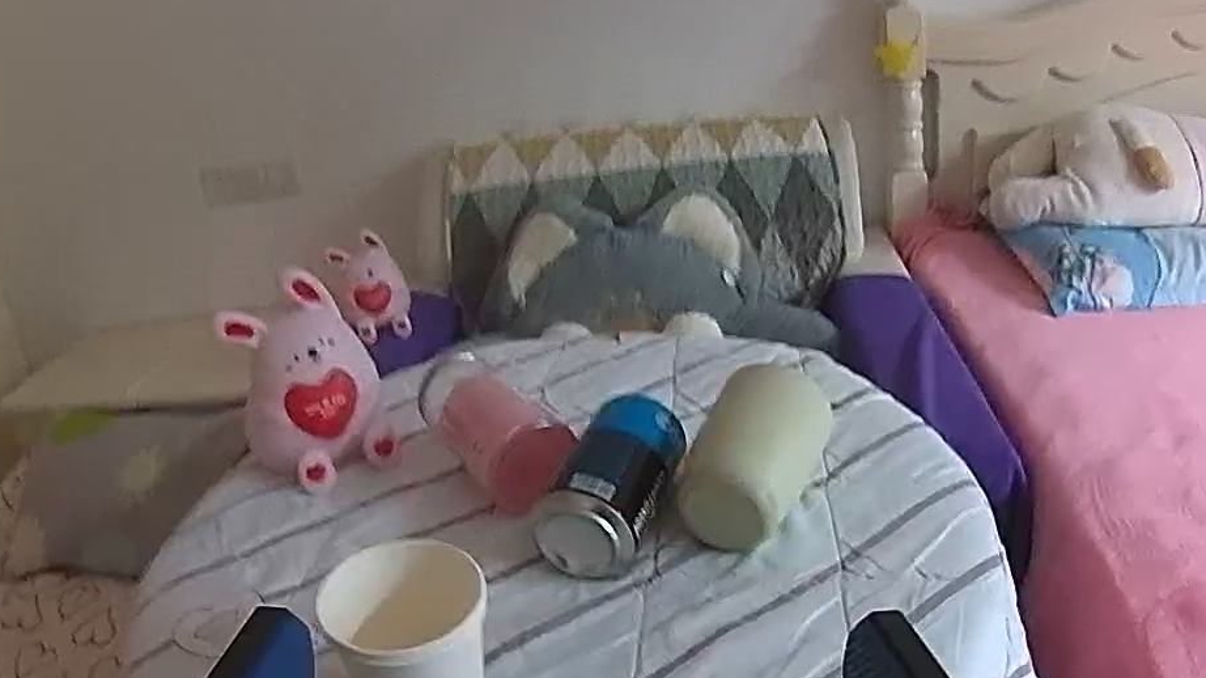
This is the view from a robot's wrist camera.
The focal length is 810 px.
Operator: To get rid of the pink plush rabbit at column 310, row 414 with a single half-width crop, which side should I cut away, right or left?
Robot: Left.
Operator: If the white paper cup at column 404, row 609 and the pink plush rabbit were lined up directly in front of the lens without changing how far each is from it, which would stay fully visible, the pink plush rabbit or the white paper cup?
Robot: The white paper cup.
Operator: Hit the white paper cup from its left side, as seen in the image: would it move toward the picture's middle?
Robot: Yes.
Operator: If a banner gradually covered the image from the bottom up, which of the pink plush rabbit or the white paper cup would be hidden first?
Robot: The white paper cup.
